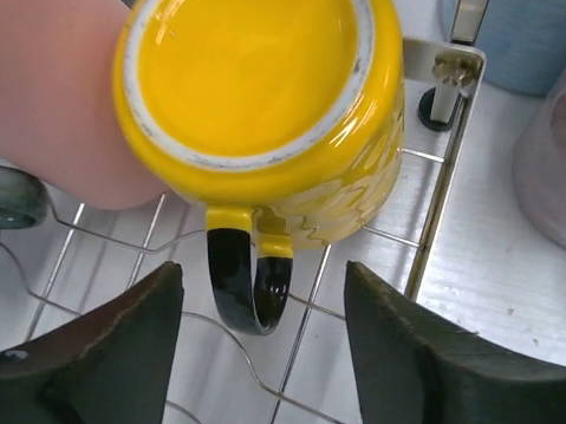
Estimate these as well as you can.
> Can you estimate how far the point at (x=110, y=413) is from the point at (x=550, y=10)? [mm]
About 211 millimetres, straight-line.
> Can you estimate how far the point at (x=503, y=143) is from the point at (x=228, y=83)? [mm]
About 174 millimetres, straight-line.
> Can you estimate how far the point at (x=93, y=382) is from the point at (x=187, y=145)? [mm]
About 65 millimetres, straight-line.
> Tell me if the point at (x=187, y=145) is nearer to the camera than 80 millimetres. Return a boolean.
False
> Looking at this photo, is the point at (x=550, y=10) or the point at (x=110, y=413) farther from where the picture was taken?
That would be the point at (x=550, y=10).
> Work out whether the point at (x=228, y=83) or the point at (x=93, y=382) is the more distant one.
The point at (x=228, y=83), by depth.
